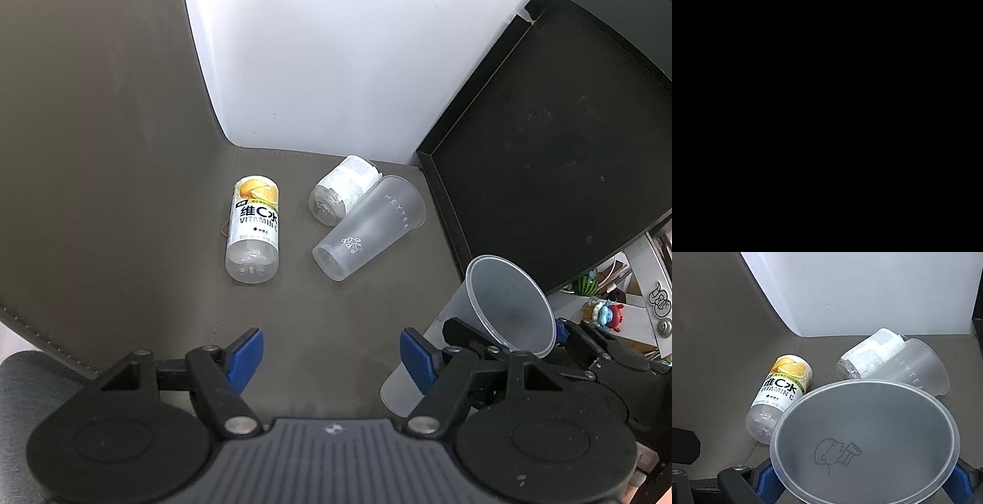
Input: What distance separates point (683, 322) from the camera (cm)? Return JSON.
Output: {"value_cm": 36.2}
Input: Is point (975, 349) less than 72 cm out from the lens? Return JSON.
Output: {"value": true}
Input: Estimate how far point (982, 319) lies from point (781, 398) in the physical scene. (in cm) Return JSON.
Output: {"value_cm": 34.7}
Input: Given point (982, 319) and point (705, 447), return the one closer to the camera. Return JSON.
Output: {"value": "point (705, 447)"}
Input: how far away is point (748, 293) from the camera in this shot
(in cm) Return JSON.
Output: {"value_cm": 46.4}
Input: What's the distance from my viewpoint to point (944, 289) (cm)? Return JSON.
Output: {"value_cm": 43.9}
